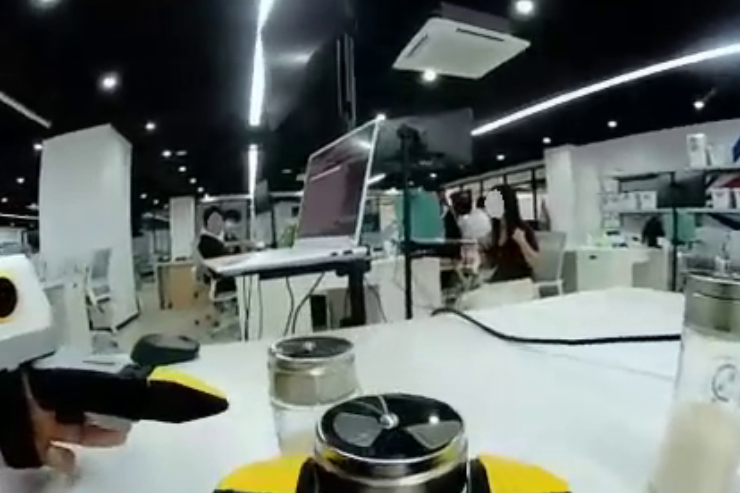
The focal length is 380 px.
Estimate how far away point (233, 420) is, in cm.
28.0
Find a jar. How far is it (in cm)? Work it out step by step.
Pixel: (311, 367)
Edge pixels: (270, 397), (356, 392)
Apparent size = sqrt((356 - 270)**2 + (397 - 392)**2) = 86 px
Actual size ~ 4.1 cm
Depth = focal length * actual size / apparent size = 380 * 4.1 / 86 = 18.1 cm
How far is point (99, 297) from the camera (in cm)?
298.9
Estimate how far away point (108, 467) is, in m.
0.186
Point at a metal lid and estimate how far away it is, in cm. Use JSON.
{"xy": [390, 456], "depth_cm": 8.9}
